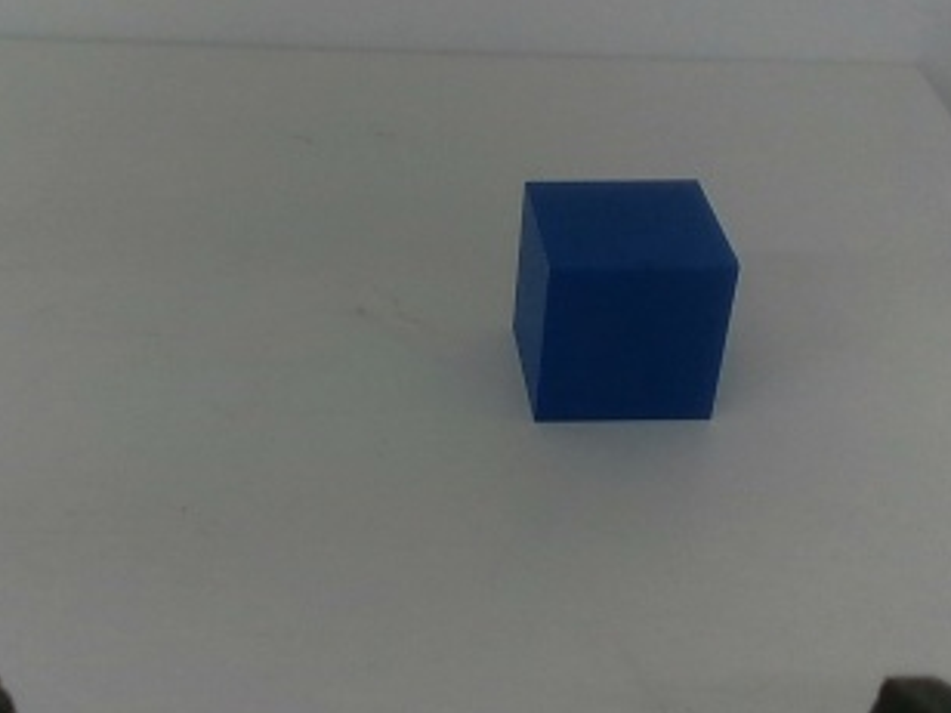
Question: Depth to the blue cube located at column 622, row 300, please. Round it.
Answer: 37 centimetres

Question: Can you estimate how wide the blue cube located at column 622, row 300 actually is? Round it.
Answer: 6 centimetres

